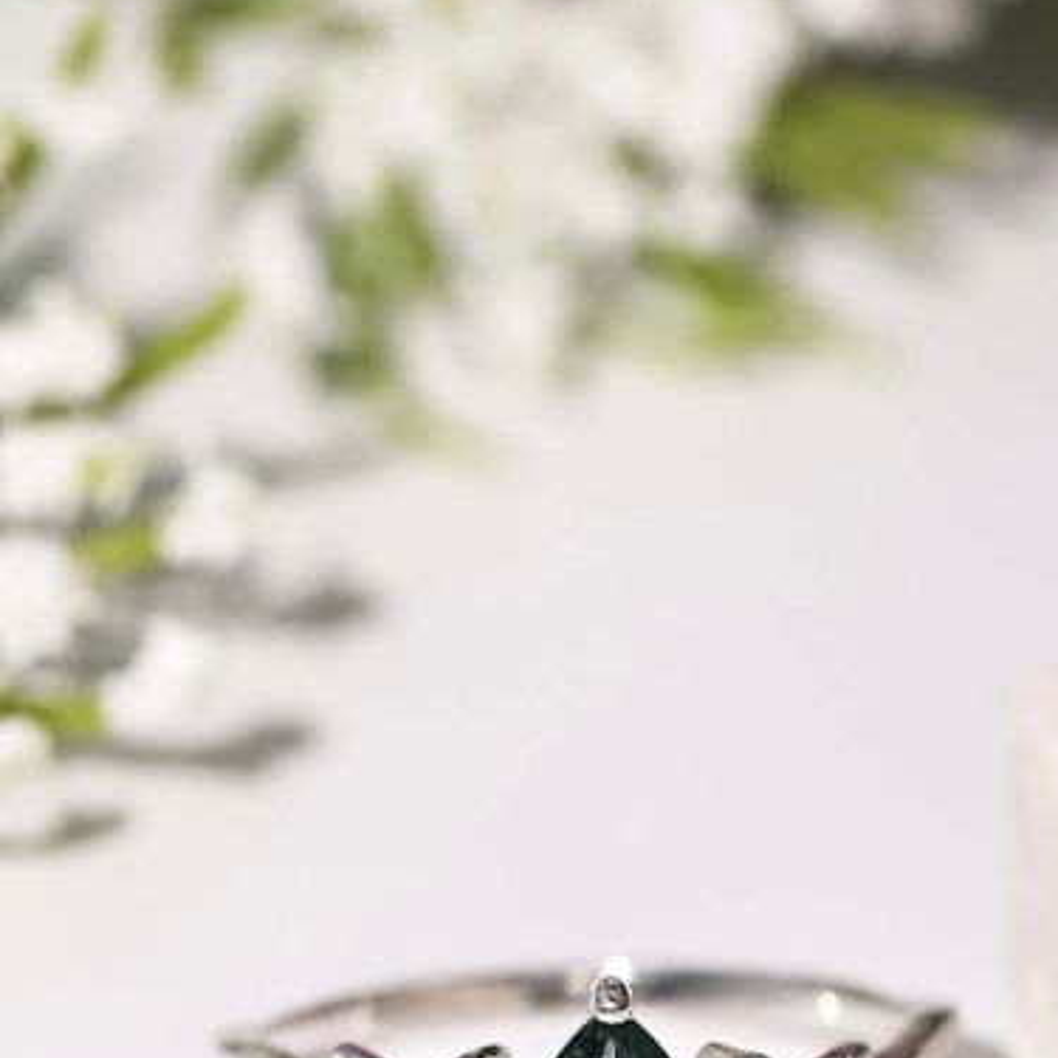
Checking: how far is the spot at [545, 339] from the silver metal shank located at [495, 1000]? I need it in millimetres. Digits only.
45

Which object lies further away from the lens, the spot at [1031, 760] or the spot at [850, 658]?
spot at [850, 658]

What's the depth to the silver metal shank located at [495, 1000]? I need it in millimetres. Digits only.
143

Depth reading at the spot at [545, 339]? I need it in millimetres. Digits only.
180

